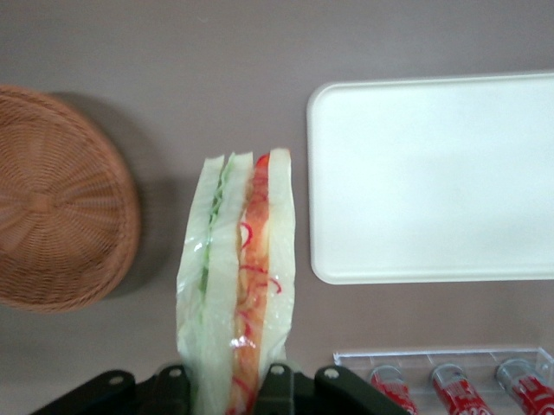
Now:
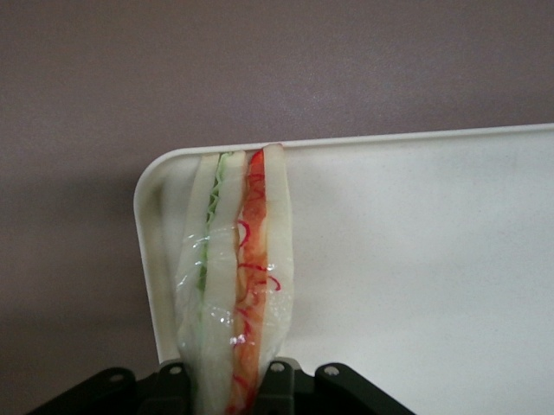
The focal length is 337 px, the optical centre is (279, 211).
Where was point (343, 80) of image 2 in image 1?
[416, 53]
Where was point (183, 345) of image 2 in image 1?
on the gripper
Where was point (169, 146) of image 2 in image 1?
[327, 85]
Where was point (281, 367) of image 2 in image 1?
on the gripper
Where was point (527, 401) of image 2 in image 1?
[501, 231]
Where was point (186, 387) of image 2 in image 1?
on the gripper
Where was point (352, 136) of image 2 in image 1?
[418, 82]
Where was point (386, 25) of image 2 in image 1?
[440, 25]
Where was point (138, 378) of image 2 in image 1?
on the gripper
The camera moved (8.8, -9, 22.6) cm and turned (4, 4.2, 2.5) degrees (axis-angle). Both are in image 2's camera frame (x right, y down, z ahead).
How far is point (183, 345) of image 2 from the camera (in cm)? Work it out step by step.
Same point in image 1: it moves with the camera, so can't triangulate
Estimated depth ≈ 12.2 cm
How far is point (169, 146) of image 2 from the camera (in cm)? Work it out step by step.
Same point in image 1: (327, 85)
Lens distortion: small
Corrected for the turn = (327, 85) rotated by (-4, -4.2, -2.5) degrees = (296, 111)
Disparity in x = 296 - 169 = 127 px
Pixels from centre = 296 - 279 = 17 px
Depth = (focal length · move right - pixels from centre · move ahead) / disparity = (337 · 8.8 - 17 · 22.6) / 127 = (2965.6 - 384.2) / 127 = 2581.4 / 127 = 20.3 cm
